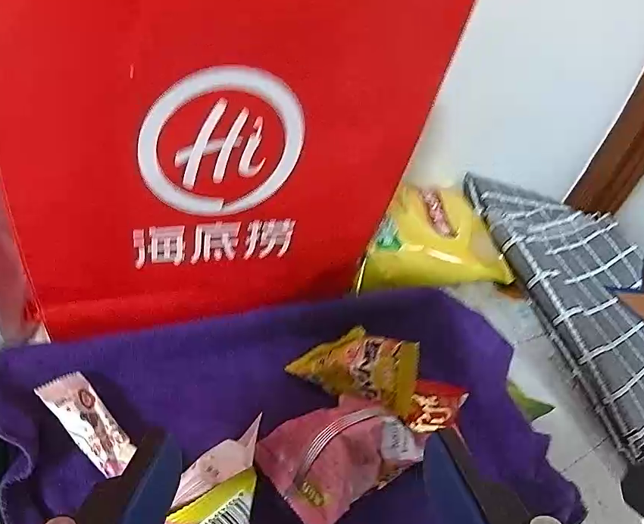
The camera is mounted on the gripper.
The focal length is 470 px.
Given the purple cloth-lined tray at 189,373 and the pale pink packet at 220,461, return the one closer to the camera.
pale pink packet
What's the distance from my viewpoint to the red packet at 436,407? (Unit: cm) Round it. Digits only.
29
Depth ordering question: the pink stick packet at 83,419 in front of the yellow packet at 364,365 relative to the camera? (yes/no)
Yes
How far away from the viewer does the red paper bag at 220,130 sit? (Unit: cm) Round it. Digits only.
22
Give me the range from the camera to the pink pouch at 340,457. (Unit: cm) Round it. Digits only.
23
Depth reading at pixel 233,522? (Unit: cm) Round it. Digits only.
18
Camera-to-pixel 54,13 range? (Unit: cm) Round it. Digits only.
14
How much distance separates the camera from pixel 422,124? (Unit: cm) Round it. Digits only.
25
